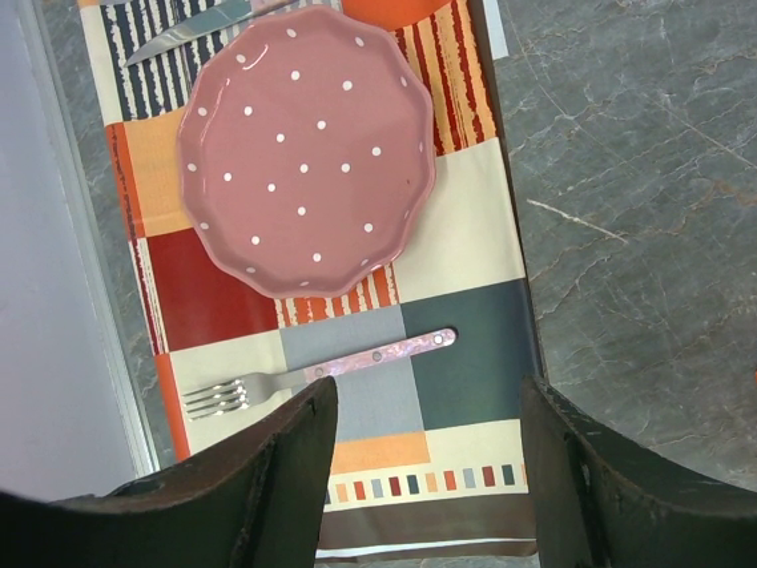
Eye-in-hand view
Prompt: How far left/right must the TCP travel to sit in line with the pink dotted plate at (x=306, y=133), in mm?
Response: 87 mm left

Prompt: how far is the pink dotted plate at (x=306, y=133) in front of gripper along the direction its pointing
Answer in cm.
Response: 25.5 cm

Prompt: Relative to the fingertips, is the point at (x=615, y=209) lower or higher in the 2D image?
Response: higher

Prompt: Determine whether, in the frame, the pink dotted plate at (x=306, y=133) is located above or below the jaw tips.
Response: above

